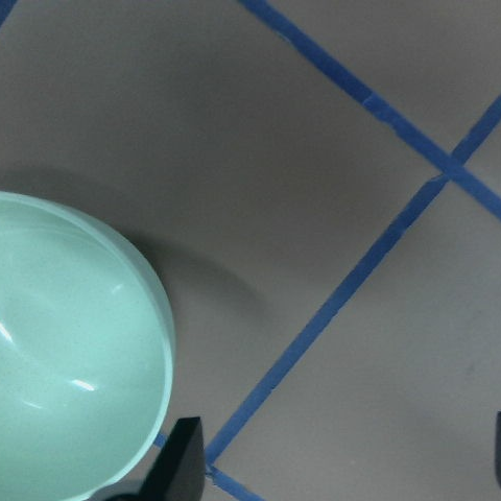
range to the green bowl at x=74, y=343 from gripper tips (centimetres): 17.3
